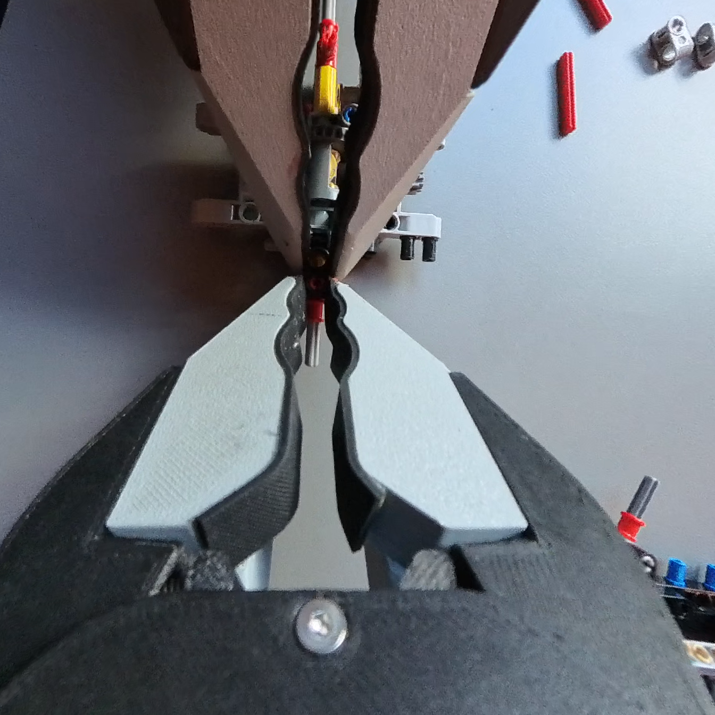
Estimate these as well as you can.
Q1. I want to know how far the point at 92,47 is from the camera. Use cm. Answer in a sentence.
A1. It's roughly 14.5 cm from the lens.

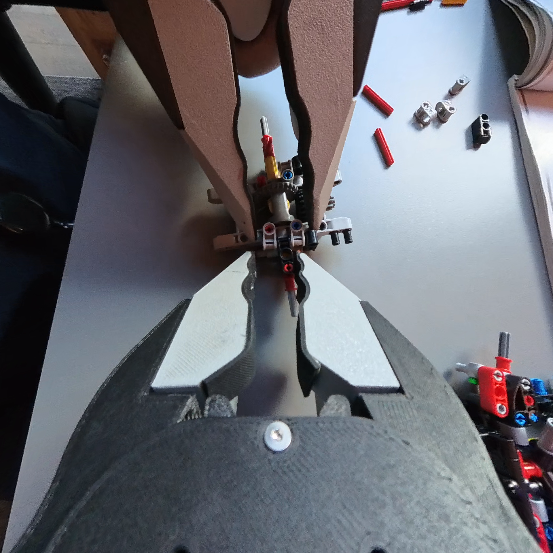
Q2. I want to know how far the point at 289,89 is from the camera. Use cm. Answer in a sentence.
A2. It's roughly 9.8 cm from the lens.

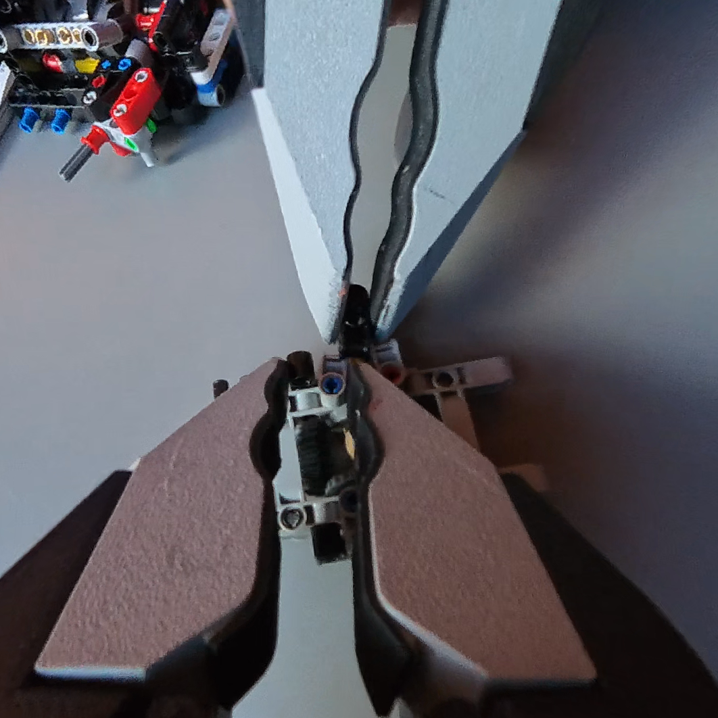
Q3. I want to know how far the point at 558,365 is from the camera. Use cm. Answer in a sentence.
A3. It's roughly 17.1 cm from the lens.

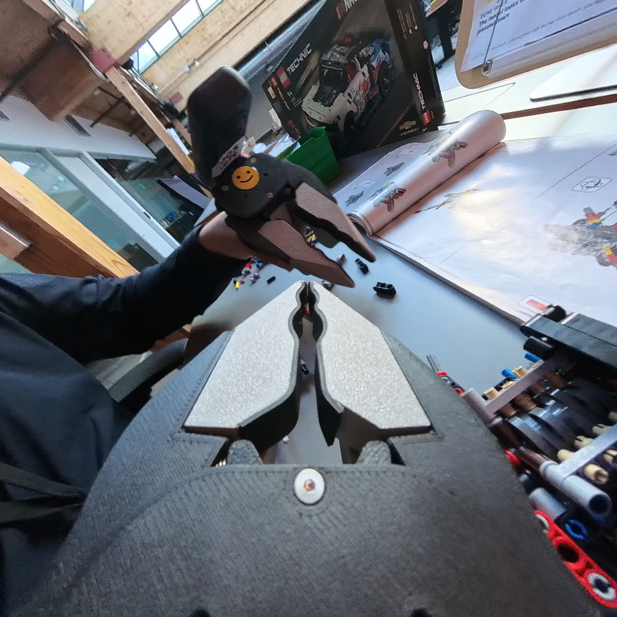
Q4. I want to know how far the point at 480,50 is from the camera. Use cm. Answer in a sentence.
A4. It's roughly 31.7 cm from the lens.

